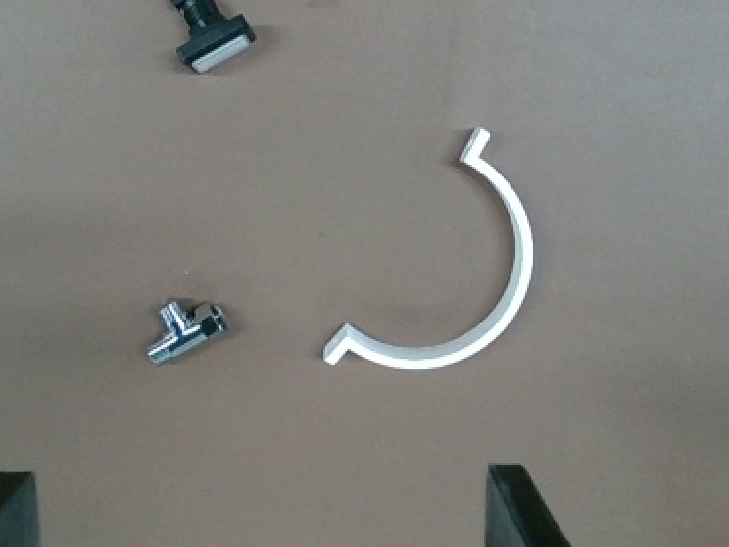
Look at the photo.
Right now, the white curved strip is 38.6 centimeters from the gripper tips.
